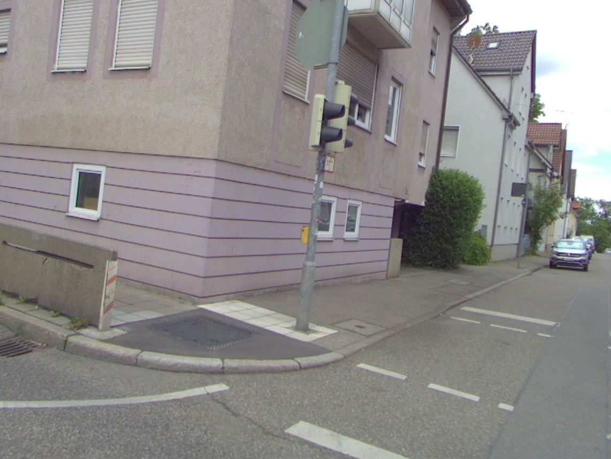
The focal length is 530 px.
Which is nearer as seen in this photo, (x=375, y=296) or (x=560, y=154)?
(x=375, y=296)

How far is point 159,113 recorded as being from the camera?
7.22 m

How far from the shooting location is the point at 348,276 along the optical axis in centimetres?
1088

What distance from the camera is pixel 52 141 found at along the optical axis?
27.4 feet

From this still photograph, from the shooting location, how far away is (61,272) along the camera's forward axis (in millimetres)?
5532

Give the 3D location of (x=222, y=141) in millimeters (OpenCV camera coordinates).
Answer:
(-1072, -1087, 6747)

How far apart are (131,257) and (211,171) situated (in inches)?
70.9

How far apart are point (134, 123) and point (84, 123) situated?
3.68ft

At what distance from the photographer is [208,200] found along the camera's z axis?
6.80 m

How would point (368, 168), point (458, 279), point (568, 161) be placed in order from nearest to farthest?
point (368, 168)
point (458, 279)
point (568, 161)

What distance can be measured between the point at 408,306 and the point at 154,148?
204 inches

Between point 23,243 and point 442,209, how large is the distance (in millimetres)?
14378

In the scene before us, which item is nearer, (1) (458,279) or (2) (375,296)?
(2) (375,296)

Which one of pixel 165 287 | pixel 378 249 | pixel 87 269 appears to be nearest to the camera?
pixel 87 269

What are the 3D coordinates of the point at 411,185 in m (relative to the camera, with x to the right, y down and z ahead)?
(2.75, -1.11, 13.89)

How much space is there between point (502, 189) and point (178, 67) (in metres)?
21.4

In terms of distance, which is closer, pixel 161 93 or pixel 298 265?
pixel 161 93

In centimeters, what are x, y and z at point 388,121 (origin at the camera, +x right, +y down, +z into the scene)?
(184, -231, 1187)

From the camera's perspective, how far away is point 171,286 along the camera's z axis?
23.2 ft

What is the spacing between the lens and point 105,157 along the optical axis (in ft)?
25.5

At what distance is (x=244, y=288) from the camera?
763 cm

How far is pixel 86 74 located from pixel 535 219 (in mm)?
40191

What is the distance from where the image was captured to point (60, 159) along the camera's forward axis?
27.0ft
